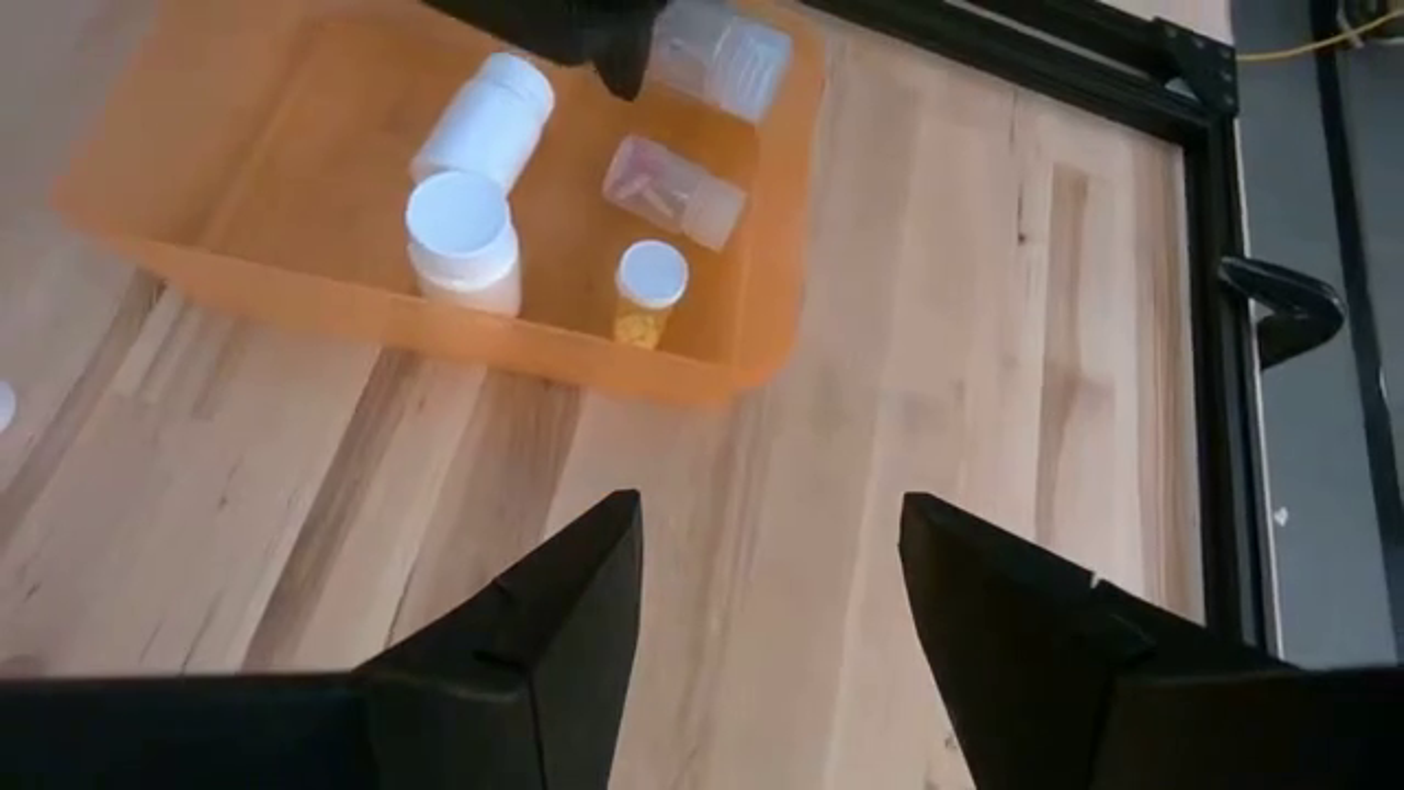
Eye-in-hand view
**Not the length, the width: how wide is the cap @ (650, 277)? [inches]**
The breadth of the cap @ (650, 277) is about 1.0 in.

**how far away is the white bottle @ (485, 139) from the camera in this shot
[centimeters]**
The white bottle @ (485, 139) sits 29.4 cm from the camera.

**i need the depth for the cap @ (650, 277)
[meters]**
The camera sees the cap @ (650, 277) at a depth of 0.270 m.

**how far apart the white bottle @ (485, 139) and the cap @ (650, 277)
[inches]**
In the real scene, the white bottle @ (485, 139) and the cap @ (650, 277) are separated by 3.8 in, point to point.

